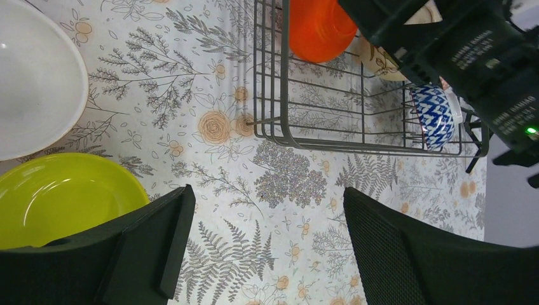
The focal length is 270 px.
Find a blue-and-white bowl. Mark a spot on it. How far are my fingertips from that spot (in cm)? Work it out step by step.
Where the fingertips would meet: at (266, 190), depth ≈ 14.9 cm
Blue-and-white bowl: at (429, 98), depth ≈ 39.6 cm
Ahead = object depth - fingertip depth = 39.6 - 14.9 = 24.7 cm
Right of the fingertips ≈ 23.4 cm
Down from the fingertips ≈ -10.3 cm
Total distance = √(ahead² + right² + down²) = √(24.7² + 23.4² + (-10.3)²) = 35.5 cm
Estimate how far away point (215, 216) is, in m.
0.318
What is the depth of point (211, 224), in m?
0.315
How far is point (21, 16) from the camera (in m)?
0.199
